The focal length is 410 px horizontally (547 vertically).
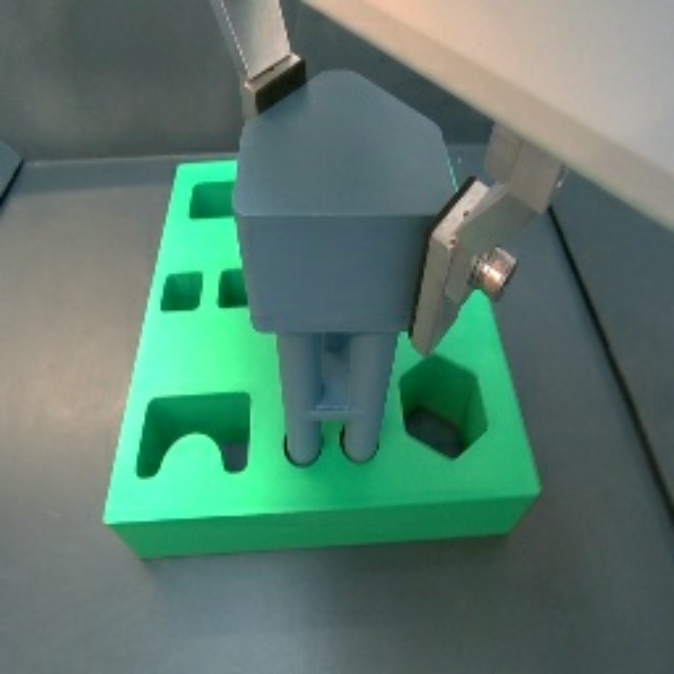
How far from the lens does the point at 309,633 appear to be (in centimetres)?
23.5

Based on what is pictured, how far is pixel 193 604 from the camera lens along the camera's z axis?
0.24 m

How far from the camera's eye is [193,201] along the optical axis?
13.39 inches

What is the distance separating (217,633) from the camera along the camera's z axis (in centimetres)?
23.5

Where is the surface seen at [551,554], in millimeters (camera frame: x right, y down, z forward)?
(138, 102, 253)

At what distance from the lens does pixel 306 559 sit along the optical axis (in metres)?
0.25

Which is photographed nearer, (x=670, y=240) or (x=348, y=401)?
(x=348, y=401)

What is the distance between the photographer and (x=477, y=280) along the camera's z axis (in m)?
0.12

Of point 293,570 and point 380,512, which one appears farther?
point 293,570

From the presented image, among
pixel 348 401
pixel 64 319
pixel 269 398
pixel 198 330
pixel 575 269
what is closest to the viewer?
pixel 348 401

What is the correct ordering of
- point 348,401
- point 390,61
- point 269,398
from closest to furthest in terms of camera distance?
1. point 348,401
2. point 269,398
3. point 390,61

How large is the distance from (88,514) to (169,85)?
29.9 cm

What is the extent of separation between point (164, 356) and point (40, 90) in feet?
0.94

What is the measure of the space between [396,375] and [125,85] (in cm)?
34.0

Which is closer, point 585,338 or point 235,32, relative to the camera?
point 235,32

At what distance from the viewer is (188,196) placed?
0.34 metres

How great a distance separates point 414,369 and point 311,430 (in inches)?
3.18

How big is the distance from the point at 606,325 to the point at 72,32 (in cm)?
49.5

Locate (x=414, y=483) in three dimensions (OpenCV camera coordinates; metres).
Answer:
(0.046, 0.060, 0.224)

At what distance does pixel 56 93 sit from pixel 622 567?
54.6cm

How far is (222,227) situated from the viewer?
1.041 feet

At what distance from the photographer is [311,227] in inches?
5.07

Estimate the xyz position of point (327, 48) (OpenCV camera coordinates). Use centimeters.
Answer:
(-0.2, -20.4, 38.4)
